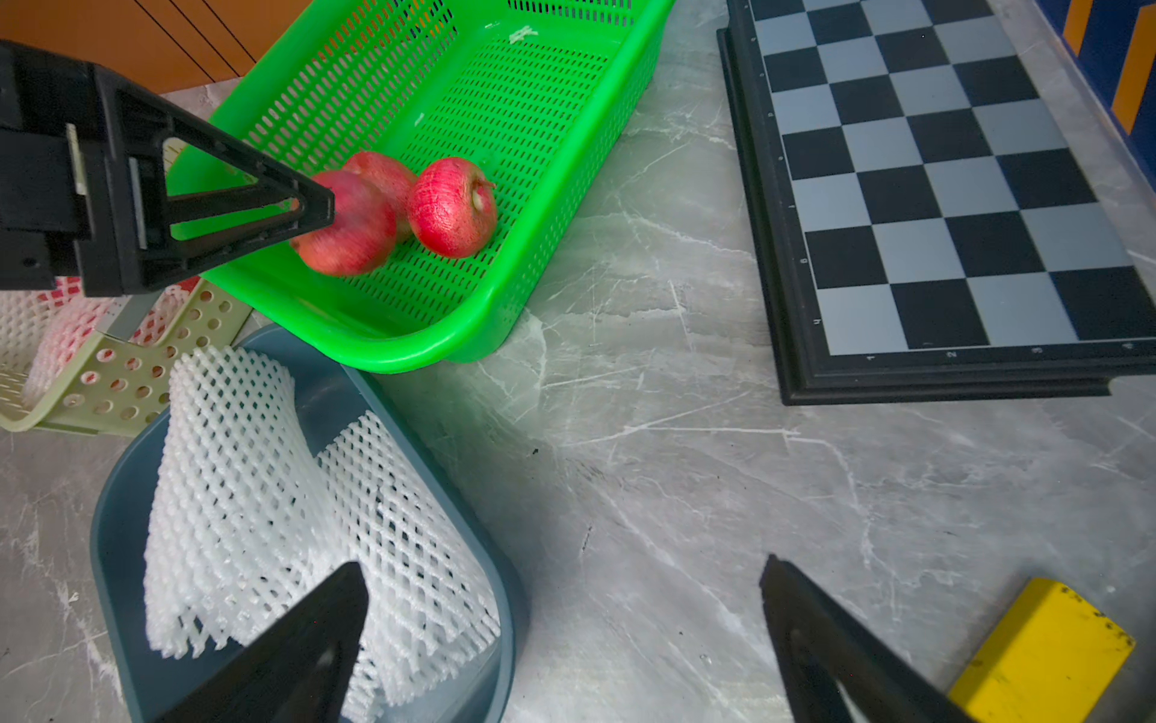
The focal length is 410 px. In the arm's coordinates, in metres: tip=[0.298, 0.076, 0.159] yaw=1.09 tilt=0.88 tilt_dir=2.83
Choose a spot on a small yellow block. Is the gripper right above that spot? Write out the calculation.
Small yellow block: pixel (1025, 688)
Going straight down, the gripper lands at: (619, 557)
Gap right in the image ≈ 0.169 m
Gap up in the image ≈ -0.044 m
Image right, in the arm's axes = (cos(yaw), sin(yaw)) = (cos(1.09), sin(1.09)) = (0.462, 0.887)
Image up, in the arm's axes = (-sin(yaw), cos(yaw)) = (-0.887, 0.462)
Move = gap right × image right + gap up × image up = 0.169 × (0.462, 0.887) + (-0.044) × (-0.887, 0.462) = (0.117, 0.130) m
Goal = tip + move = (0.298, 0.076) + (0.117, 0.130) = (0.415, 0.206) m
Distance to move = √(0.117² + 0.130²) = 0.175 m
Lined up (within 0.02 m)? 0.175 ≥ 0.02, so no
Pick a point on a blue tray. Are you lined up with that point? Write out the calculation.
Blue tray: pixel (339, 393)
Going straight down, the gripper lands at: (619, 557)
Gap right in the image ≈ -0.201 m
Gap up in the image ≈ 0.099 m
Image right, in the arm's axes = (cos(yaw), sin(yaw)) = (cos(1.09), sin(1.09)) = (0.462, 0.887)
Image up, in the arm's axes = (-sin(yaw), cos(yaw)) = (-0.887, 0.462)
Move = gap right × image right + gap up × image up = -0.201 × (0.462, 0.887) + 0.099 × (-0.887, 0.462) = (-0.181, -0.133) m
Goal = tip + move = (0.298, 0.076) + (-0.181, -0.133) = (0.117, -0.057) m
Distance to move = √((-0.181)² + (-0.133)²) = 0.225 m
Lined up (within 0.02 m)? 0.225 ≥ 0.02, so no
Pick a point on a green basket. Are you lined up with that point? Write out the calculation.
Green basket: pixel (507, 84)
Going straight down, the gripper lands at: (619, 557)
Gap right in the image ≈ -0.086 m
Gap up in the image ≈ 0.372 m
Image right, in the arm's axes = (cos(yaw), sin(yaw)) = (cos(1.09), sin(1.09)) = (0.462, 0.887)
Image up, in the arm's axes = (-sin(yaw), cos(yaw)) = (-0.887, 0.462)
Move = gap right × image right + gap up × image up = -0.086 × (0.462, 0.887) + 0.372 × (-0.887, 0.462) = (-0.370, 0.096) m
Goal = tip + move = (0.298, 0.076) + (-0.370, 0.096) = (-0.072, 0.172) m
Distance to move = √((-0.370)² + 0.096²) = 0.382 m
Lined up (within 0.02 m)? 0.382 ≥ 0.02, so no
